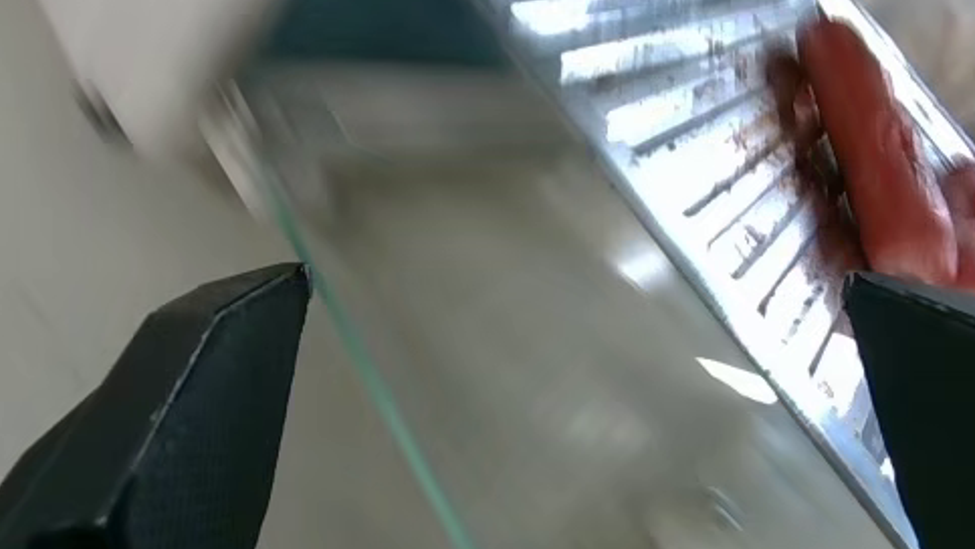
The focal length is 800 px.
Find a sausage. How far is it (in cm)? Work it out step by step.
Location: (895, 198)
Edges: (840, 167), (915, 142)
Size in pixels = √((915 - 840)² + (167 - 142)²) = 79 px
True size ≈ 2.1 cm
Depth = focal length · true size / size in pixels = 800 · 2.1 / 79 = 21.3 cm
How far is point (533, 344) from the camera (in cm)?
23.9
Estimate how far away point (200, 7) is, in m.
0.159
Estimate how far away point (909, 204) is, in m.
0.206
